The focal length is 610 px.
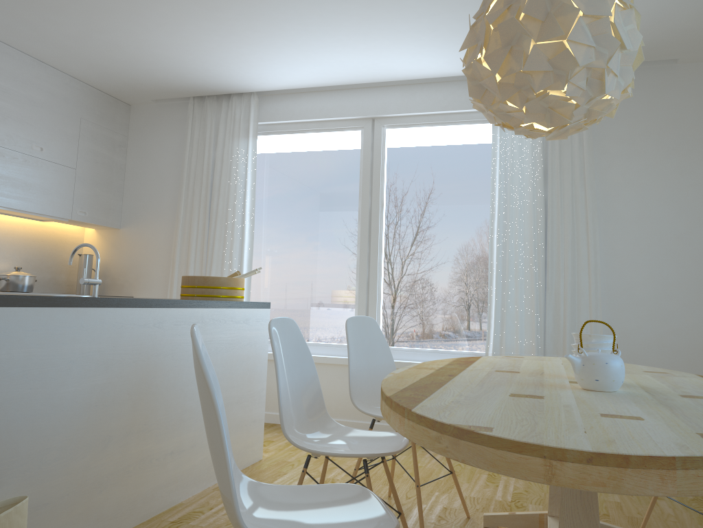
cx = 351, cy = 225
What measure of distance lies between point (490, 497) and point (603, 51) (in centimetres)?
227

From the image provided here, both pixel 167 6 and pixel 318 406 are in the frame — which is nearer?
pixel 318 406

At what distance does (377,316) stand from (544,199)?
5.02 feet

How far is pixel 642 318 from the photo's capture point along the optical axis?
4.11 meters

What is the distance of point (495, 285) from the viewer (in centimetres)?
435

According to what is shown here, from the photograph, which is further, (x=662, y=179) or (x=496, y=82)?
(x=662, y=179)

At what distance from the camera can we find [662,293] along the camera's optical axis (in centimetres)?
410

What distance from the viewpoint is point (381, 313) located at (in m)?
4.75

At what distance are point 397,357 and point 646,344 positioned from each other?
1.74 meters

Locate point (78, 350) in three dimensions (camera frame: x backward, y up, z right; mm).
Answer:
(-2251, -461, -1011)

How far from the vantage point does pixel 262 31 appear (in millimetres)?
3977

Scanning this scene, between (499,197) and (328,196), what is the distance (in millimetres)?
1399

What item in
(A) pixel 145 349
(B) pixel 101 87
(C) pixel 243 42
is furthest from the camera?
(B) pixel 101 87

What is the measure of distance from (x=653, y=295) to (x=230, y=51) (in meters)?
3.38

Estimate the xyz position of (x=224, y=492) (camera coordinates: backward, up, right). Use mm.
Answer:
(-1262, -554, -263)

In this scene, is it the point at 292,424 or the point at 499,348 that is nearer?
the point at 292,424

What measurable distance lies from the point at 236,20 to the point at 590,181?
263 cm

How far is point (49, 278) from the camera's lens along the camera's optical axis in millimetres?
5194

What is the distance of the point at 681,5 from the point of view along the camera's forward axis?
3.45m

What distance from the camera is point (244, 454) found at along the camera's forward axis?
11.4 feet

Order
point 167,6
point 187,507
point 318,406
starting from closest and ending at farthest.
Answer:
point 318,406 < point 187,507 < point 167,6

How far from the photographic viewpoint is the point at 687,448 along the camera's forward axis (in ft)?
3.56

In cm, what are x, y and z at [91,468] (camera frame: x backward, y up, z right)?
(-231, -92, -99)
